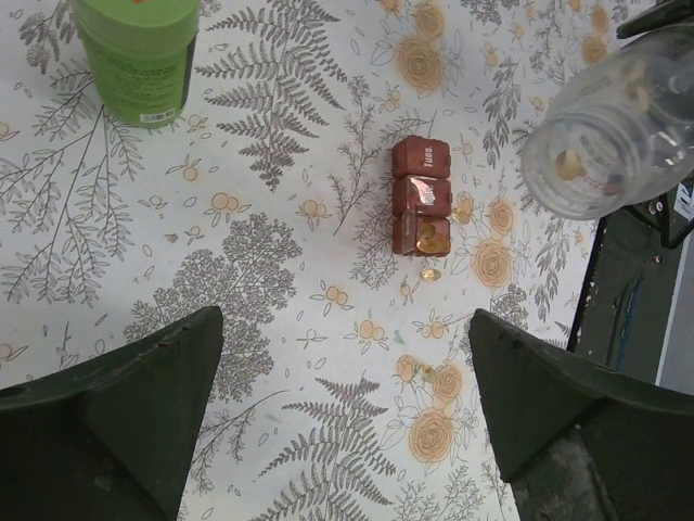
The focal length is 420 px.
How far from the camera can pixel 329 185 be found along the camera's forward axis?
29.9 centimetres

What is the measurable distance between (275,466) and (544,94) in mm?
390

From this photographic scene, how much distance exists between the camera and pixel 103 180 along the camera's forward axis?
9.50 inches

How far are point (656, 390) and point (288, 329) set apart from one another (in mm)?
224

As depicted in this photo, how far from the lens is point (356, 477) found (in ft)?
0.96

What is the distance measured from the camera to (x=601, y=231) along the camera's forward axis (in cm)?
41.6

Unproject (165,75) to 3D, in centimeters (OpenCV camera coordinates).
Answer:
(-8.6, -8.8, 19.6)

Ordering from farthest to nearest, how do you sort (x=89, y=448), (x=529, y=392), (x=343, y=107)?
(x=343, y=107) > (x=529, y=392) > (x=89, y=448)

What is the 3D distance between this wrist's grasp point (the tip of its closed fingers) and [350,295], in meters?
0.15

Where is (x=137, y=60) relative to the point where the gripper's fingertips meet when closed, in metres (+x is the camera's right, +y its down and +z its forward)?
(-0.088, -0.106, 0.029)

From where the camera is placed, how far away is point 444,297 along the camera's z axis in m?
0.33

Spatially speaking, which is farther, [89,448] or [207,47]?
[207,47]

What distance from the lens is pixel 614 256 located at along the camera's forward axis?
0.42 m

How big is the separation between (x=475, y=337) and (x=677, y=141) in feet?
0.28

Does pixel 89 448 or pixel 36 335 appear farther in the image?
pixel 36 335

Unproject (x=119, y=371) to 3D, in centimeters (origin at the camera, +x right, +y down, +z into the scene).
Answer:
(-4.8, 2.3, 8.8)

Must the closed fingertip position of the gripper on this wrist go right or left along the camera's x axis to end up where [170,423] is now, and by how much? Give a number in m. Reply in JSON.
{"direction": "left", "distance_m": 0.043}

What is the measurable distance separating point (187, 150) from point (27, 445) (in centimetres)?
23.0

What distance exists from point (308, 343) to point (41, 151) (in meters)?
0.19

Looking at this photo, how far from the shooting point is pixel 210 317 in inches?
5.42

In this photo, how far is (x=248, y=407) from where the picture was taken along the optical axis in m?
0.27

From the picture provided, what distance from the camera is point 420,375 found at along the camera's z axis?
31.9 centimetres

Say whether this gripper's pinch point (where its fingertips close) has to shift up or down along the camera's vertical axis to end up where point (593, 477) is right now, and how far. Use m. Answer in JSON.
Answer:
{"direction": "down", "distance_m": 0.018}

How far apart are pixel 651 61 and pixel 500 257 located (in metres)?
0.24

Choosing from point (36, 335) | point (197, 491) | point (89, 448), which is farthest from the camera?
point (197, 491)

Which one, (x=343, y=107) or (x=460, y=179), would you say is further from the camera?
(x=460, y=179)

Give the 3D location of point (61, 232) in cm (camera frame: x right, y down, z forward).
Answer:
(-15.9, -1.7, 23.1)
